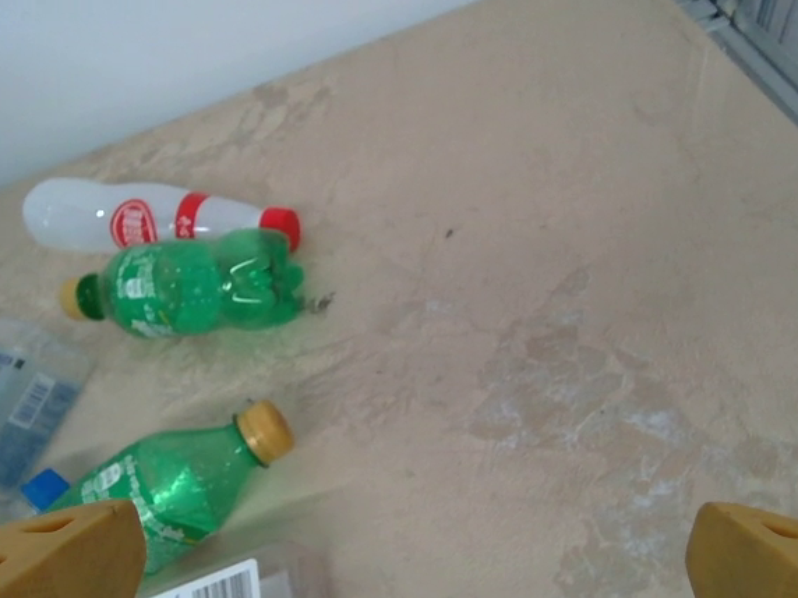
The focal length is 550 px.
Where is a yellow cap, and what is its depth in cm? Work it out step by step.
Pixel: (264, 427)
Endpoints: (251, 407), (280, 456)
Size in pixels = √((280 - 251)² + (456 - 407)²) = 57 px
True size ≈ 2.8 cm
Distance = focal length × true size / size in pixels = 550 × 2.8 / 57 = 27.0 cm
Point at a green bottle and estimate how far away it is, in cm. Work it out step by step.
Pixel: (183, 478)
Endpoints: (148, 436), (213, 531)
Size in pixels = √((213 - 148)² + (531 - 436)²) = 115 px
True size ≈ 5.7 cm
Distance = focal length × true size / size in pixels = 550 × 5.7 / 115 = 27.3 cm
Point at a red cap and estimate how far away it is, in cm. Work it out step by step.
Pixel: (282, 220)
Endpoints: (265, 210), (299, 236)
Size in pixels = √((299 - 265)² + (236 - 210)²) = 43 px
True size ≈ 2.8 cm
Distance = focal length × true size / size in pixels = 550 × 2.8 / 43 = 35.8 cm
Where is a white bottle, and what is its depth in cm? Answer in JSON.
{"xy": [71, 213], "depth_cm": 39.1}
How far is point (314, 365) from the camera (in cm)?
33.0
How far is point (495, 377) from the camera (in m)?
0.296
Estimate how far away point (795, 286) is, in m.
0.277
